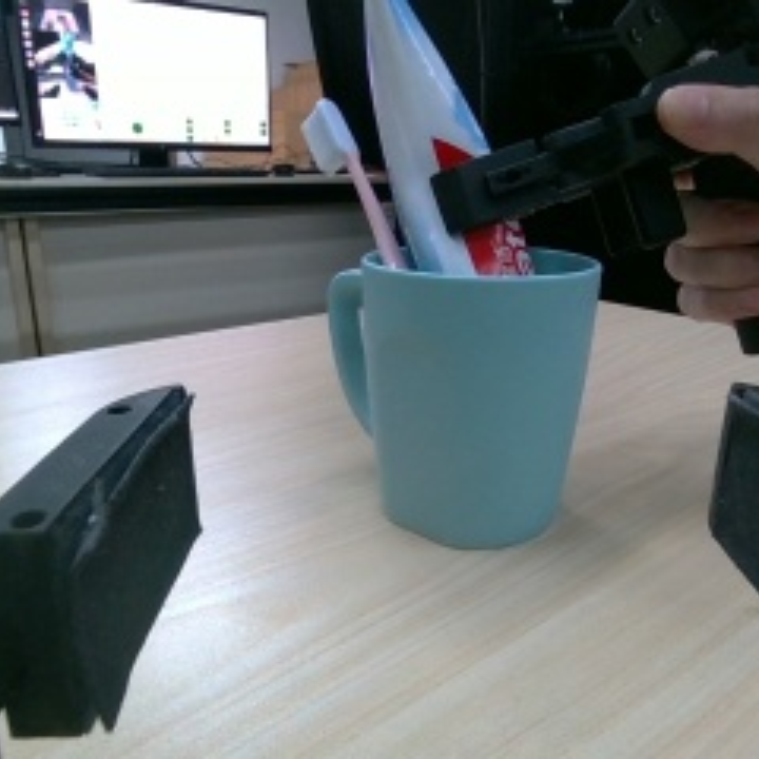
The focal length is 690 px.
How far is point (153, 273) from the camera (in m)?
1.468
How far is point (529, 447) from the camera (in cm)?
24.0
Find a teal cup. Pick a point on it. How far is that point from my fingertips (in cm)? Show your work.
Where the fingertips would meet: at (448, 419), depth ≈ 11.2 cm
Teal cup: at (463, 349), depth ≈ 22.1 cm
Ahead = object depth - fingertip depth = 22.1 - 11.2 = 10.9 cm
Right of the fingertips ≈ 1.5 cm
Down from the fingertips ≈ -1.6 cm
Total distance = sqrt(ahead^2 + right^2 + down^2) = sqrt(10.9^2 + 1.5^2 + (-1.6)^2) = 11.1 cm
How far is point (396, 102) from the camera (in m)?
0.251
